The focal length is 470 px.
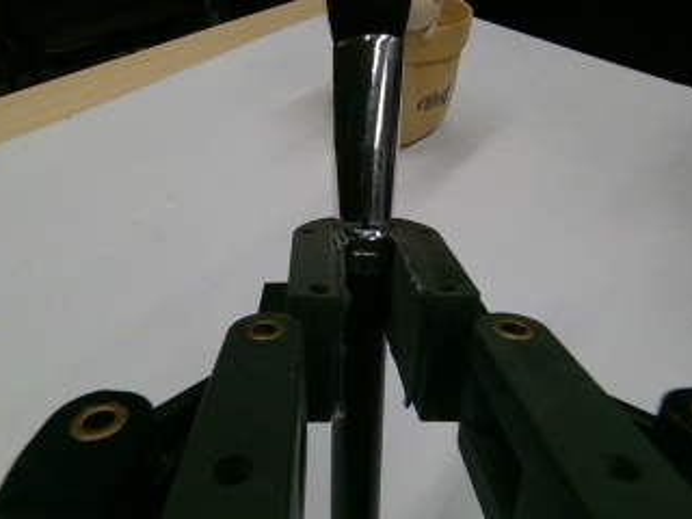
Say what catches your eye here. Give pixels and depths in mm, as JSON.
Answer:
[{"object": "brush", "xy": [366, 130], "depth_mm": 86}]

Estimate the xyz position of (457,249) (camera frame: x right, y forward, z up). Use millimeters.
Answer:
(60, 258, 5)

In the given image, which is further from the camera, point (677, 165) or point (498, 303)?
point (677, 165)

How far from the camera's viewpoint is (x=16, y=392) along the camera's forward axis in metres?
0.18

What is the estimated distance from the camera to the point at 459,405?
0.264 ft

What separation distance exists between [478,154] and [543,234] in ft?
0.26

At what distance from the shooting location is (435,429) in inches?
7.39

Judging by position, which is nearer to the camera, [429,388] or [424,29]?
[429,388]

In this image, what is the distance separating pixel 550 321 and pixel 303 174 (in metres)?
0.16

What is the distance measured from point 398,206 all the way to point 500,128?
0.13m

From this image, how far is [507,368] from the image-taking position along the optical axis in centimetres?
6.3

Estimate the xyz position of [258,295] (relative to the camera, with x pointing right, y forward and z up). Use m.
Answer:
(-0.042, 0.226, -0.017)

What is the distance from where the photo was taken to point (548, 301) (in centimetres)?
23.8

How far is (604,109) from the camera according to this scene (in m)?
0.38

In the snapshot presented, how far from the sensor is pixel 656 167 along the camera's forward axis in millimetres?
329

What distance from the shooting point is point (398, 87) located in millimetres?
87

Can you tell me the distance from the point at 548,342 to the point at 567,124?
0.34 metres

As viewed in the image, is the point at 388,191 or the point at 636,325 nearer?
the point at 388,191
